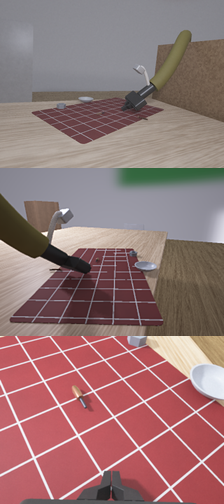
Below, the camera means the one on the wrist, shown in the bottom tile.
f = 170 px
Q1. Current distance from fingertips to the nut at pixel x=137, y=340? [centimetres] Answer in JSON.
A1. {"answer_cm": 24.6}

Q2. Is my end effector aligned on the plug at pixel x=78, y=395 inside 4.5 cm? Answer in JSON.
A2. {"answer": false}

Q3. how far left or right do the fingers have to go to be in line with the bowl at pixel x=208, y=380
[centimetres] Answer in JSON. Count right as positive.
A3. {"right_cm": 15.5}

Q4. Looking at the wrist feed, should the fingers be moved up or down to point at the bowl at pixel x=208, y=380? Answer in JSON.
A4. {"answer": "up"}

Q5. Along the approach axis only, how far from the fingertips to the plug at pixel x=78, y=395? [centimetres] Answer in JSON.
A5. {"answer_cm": 7.3}

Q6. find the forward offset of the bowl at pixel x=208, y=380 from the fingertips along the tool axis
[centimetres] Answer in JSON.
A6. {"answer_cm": 13.3}

